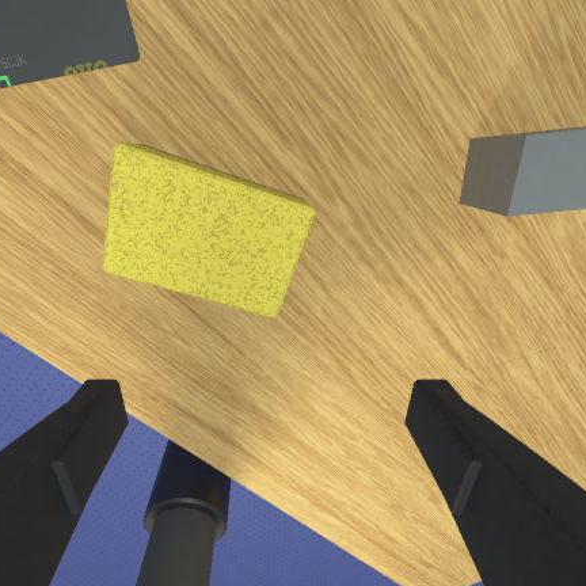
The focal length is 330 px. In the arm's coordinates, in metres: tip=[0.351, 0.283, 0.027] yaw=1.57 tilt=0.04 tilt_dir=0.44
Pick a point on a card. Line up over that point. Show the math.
Card: pixel (49, 37)
Going straight down, the gripper lands at: (263, 281)
Error right in the image ≈ -0.116 m
Error up in the image ≈ 0.127 m
Image right, in the arm's axes = (cos(yaw), sin(yaw)) = (cos(1.57), sin(1.57)) = (0.001, 1.000)
Image up, in the arm's axes = (-sin(yaw), cos(yaw)) = (-1.000, 0.001)
Move = error right × image right + error up × image up = -0.116 × (0.001, 1.000) + 0.127 × (-1.000, 0.001) = (-0.127, -0.116) m
New position = tip + move = (0.351, 0.283) + (-0.127, -0.116) = (0.224, 0.167) m
Distance to move = √((-0.127)² + (-0.116)²) = 0.172 m
Lined up before the move (within 0.02 m)? 0.172 ≥ 0.02, so no
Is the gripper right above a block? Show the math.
Block: pixel (560, 168)
Going straight down, the gripper lands at: (263, 281)
Error right in the image ≈ 0.152 m
Error up in the image ≈ 0.064 m
Image right, in the arm's axes = (cos(yaw), sin(yaw)) = (cos(1.57), sin(1.57)) = (0.001, 1.000)
Image up, in the arm's axes = (-sin(yaw), cos(yaw)) = (-1.000, 0.001)
Move = error right × image right + error up × image up = 0.152 × (0.001, 1.000) + 0.064 × (-1.000, 0.001) = (-0.064, 0.152) m
New position = tip + move = (0.351, 0.283) + (-0.064, 0.152) = (0.287, 0.435) m
Distance to move = √((-0.064)² + 0.152²) = 0.165 m
Lined up (within 0.02 m)? 0.165 ≥ 0.02, so no
